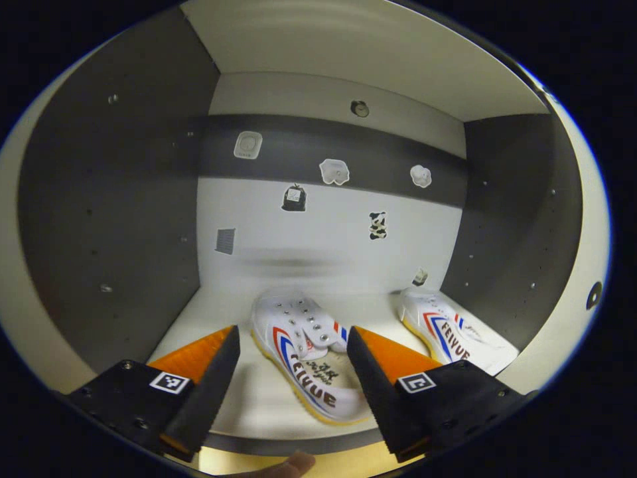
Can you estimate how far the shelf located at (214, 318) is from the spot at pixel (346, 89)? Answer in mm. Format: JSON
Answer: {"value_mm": 449}
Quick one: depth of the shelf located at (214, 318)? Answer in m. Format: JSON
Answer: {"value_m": 0.243}
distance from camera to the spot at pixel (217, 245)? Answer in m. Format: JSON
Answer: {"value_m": 0.302}
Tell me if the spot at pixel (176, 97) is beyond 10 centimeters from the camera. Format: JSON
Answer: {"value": true}
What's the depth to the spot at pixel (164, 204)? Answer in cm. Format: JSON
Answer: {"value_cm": 18.5}
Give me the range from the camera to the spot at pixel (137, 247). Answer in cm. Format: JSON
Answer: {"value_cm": 14.0}
